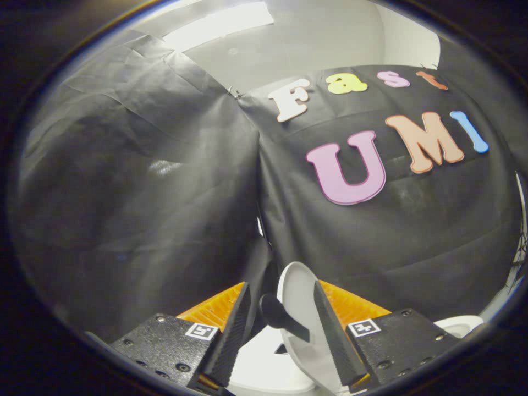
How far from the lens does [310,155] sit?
81.9 centimetres

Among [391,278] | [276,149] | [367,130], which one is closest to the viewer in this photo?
[391,278]

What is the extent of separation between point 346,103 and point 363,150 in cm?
38.9

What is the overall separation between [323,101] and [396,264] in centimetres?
105.5

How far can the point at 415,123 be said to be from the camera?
0.554m

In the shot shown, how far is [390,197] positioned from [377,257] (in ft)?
0.950

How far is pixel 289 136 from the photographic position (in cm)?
91.5

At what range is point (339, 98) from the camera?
2.715 ft

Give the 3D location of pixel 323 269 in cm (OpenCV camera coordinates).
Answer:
(24.5, 35.1, 66.4)

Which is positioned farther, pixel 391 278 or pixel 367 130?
pixel 367 130

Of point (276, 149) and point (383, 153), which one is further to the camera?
point (276, 149)

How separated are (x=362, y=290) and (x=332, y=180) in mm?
571

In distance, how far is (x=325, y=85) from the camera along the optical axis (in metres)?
0.920

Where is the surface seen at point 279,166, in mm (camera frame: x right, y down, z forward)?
(83, -190, 914)

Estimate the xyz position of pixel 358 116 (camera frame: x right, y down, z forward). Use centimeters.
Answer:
(47.3, -49.4, 73.3)

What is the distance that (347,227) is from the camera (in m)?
0.655

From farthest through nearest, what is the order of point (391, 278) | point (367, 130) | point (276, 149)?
point (276, 149) → point (367, 130) → point (391, 278)

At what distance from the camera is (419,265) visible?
1.450ft

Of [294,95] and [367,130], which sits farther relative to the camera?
[294,95]

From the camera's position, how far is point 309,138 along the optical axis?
2.765 ft

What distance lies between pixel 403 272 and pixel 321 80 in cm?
142.1

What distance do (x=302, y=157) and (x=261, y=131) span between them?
0.369 meters

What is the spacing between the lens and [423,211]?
0.495m
